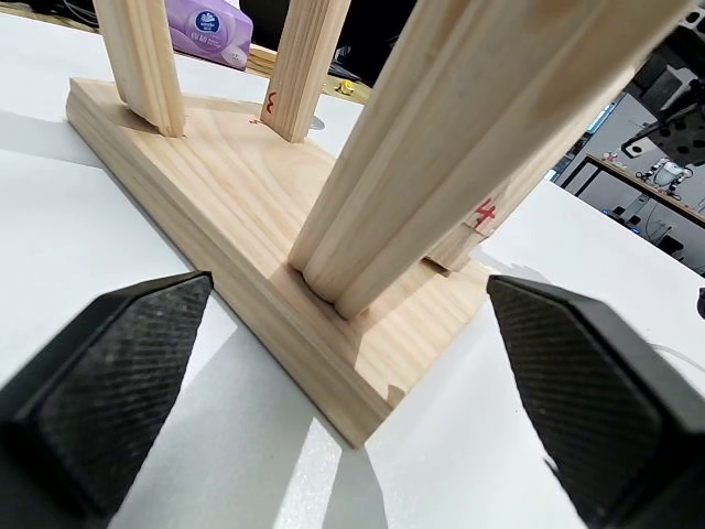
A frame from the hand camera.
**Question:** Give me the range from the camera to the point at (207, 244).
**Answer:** 142 millimeters

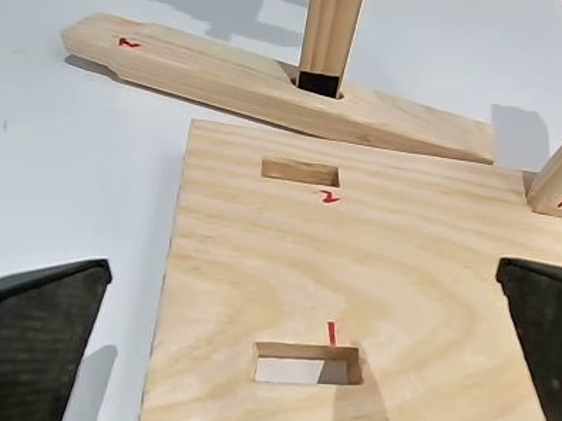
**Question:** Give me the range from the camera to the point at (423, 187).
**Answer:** 201 millimeters

